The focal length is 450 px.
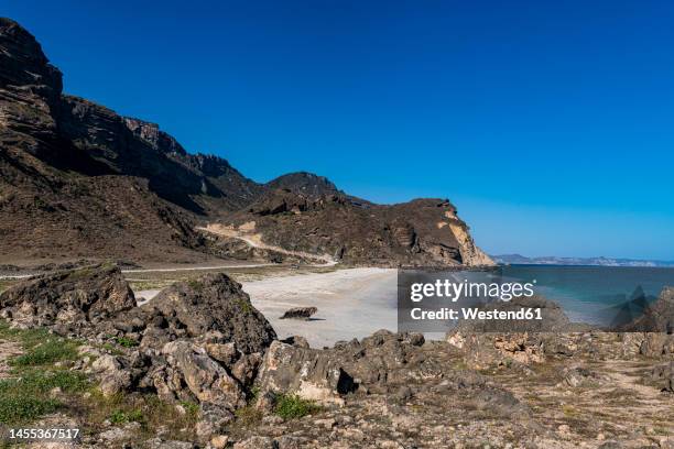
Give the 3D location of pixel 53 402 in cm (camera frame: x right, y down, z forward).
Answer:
(-437, 274, 691)

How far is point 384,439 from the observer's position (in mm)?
6543

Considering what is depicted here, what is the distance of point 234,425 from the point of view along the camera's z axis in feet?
22.4

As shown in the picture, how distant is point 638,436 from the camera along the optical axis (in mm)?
6750

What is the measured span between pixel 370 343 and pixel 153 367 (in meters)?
7.50

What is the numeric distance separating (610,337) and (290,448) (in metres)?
15.4

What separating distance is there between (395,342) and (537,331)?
5712mm

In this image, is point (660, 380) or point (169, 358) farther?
point (660, 380)

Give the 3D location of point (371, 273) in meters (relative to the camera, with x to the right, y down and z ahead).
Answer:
(5.89, 8.31, 76.00)

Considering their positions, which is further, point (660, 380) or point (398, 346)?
point (398, 346)

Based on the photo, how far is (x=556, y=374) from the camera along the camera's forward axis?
1150cm

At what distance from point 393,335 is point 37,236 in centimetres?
5690

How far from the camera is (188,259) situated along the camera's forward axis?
67.8m

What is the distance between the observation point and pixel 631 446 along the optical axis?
6.37 metres

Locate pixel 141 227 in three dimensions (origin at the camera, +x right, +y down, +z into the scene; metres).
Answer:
(-32.59, 0.46, 74.69)

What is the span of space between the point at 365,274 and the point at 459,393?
206 feet

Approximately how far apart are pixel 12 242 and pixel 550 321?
59288 mm

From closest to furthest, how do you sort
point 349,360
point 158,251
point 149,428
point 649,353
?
point 149,428 < point 349,360 < point 649,353 < point 158,251

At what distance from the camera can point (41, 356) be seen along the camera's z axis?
30.7 feet

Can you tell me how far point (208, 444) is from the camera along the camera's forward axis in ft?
20.2

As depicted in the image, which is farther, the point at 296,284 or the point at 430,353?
the point at 296,284

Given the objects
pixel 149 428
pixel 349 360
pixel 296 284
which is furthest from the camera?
pixel 296 284

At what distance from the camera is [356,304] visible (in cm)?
3400
